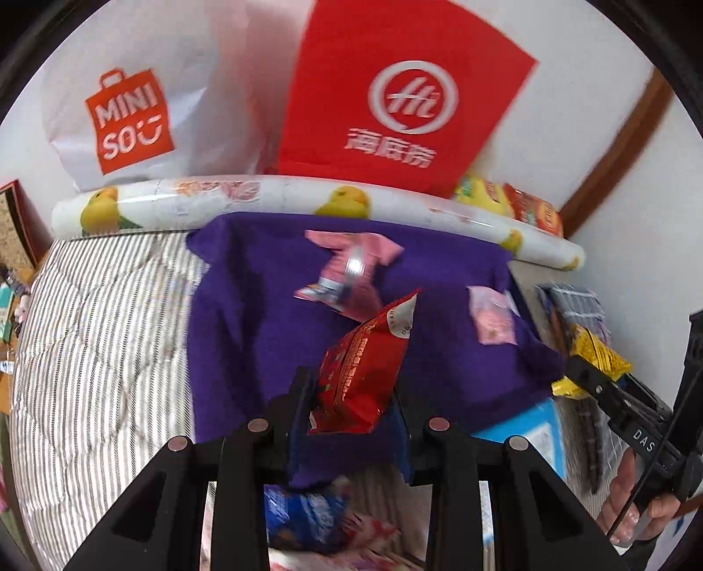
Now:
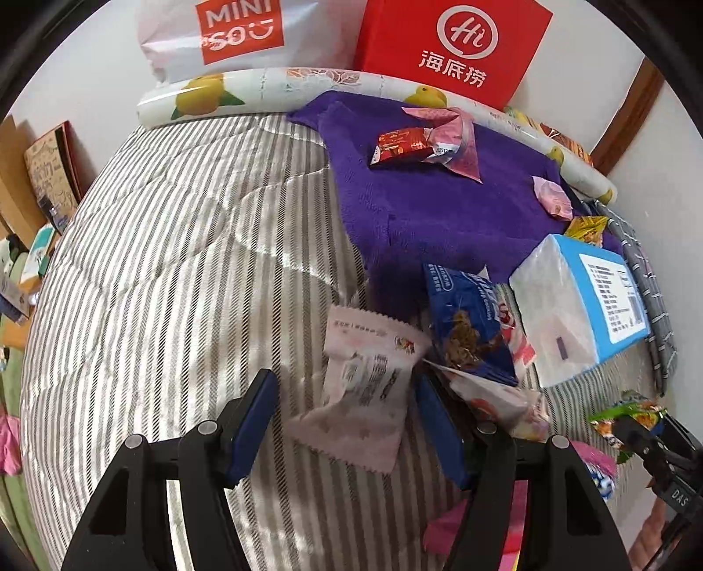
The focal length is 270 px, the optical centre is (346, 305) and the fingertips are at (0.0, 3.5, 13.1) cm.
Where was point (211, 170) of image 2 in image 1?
[111, 331]
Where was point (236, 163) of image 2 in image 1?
[131, 325]
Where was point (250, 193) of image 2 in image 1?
[142, 373]
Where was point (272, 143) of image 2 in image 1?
[165, 291]
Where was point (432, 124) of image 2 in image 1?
[330, 252]
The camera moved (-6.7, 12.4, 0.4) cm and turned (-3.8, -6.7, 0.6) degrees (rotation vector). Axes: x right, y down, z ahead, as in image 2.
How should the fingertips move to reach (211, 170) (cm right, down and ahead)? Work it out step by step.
Same point in image 1: (111, 331)
Lens distortion: too large to triangulate
Depth: about 18.3 cm
Right of the camera: about -11.2 cm
Down from the camera: about -11.1 cm
From the fingertips = (right, down, depth) - fingertips = (-11.2, -11.1, 18.3) - (0.0, 3.5, 13.1) = (-11.2, -14.6, 5.2) cm
Between the fingers? no
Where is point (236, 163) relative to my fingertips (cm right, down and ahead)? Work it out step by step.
Same point in image 1: (131, 325)
Lens distortion: too large to triangulate
Depth: about 19.0 cm
Right of the camera: about -9.2 cm
Down from the camera: about -11.8 cm
From the fingertips = (right, down, depth) - fingertips = (-9.2, -11.8, 19.0) - (0.0, 3.5, 13.1) = (-9.2, -15.3, 5.9) cm
Between the fingers? no
